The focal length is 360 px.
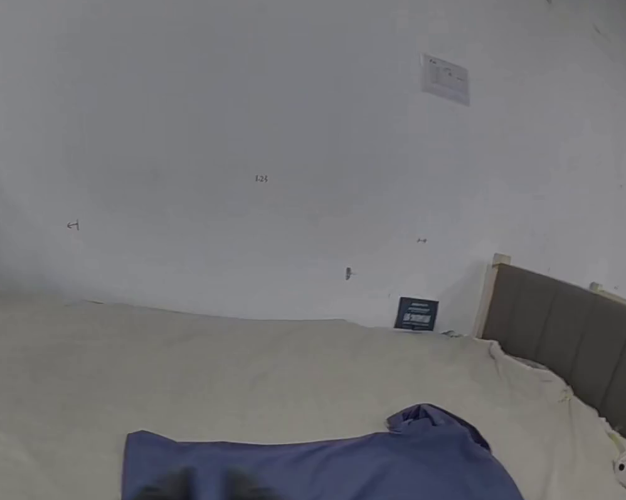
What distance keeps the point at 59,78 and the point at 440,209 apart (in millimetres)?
1459

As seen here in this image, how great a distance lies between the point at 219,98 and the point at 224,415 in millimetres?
992

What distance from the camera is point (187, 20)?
1.053 m

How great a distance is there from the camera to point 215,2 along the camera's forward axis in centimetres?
106.7

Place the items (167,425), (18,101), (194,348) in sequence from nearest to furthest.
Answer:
1. (167,425)
2. (194,348)
3. (18,101)

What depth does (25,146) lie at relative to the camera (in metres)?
0.963

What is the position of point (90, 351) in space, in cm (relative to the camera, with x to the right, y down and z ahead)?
(-47.5, 21.2, 63.8)

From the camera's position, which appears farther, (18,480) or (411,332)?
(411,332)

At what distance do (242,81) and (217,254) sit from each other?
59.7 cm

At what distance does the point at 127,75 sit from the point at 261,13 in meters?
0.516

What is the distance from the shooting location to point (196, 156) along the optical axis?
111.2cm

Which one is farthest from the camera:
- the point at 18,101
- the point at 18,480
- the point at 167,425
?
the point at 18,101

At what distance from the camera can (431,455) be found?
1.632 ft

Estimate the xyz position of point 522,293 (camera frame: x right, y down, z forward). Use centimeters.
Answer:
(73.8, 11.3, 112.7)

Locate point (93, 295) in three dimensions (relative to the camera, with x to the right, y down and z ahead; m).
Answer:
(-0.757, 0.142, 1.067)

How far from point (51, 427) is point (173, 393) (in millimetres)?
228

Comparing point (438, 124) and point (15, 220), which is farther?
point (438, 124)

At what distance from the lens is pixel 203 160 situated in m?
1.118

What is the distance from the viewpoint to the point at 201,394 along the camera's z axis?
1.879 feet

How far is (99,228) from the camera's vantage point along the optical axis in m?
1.057

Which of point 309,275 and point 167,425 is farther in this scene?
point 309,275

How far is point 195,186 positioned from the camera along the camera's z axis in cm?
112.1

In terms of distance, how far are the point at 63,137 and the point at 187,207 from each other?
52.6cm
